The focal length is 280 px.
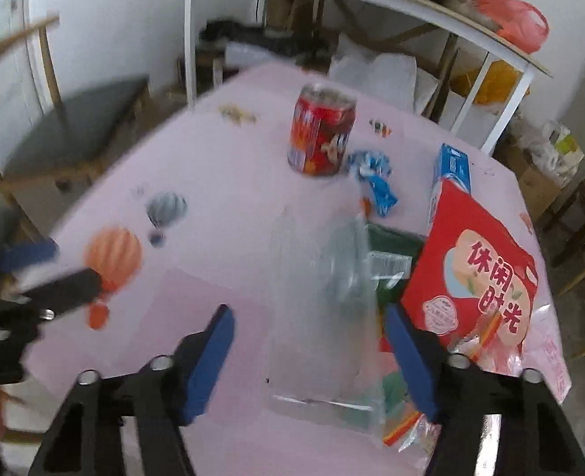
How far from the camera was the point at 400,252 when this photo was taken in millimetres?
167

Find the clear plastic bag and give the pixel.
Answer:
[320,324]

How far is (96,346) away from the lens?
6.33 inches

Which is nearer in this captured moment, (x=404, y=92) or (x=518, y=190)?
(x=518, y=190)

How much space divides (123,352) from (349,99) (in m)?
0.31

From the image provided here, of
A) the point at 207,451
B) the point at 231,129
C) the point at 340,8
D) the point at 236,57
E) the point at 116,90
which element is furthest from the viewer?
the point at 340,8

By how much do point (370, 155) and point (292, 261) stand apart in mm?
150

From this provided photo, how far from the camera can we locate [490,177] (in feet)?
1.27

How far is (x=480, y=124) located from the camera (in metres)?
1.19

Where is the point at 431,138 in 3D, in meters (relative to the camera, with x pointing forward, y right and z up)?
(0.425, 0.245, 0.179)

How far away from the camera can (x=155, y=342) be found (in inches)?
6.89

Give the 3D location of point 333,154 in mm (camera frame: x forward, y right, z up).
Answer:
(282, 43, 89)

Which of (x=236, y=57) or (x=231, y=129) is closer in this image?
(x=231, y=129)

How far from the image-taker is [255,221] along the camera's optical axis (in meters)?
0.26

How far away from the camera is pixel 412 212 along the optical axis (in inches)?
11.63

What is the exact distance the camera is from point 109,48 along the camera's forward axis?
0.89 metres

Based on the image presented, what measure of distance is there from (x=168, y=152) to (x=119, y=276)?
0.17 meters

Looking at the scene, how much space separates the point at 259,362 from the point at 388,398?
0.09 m
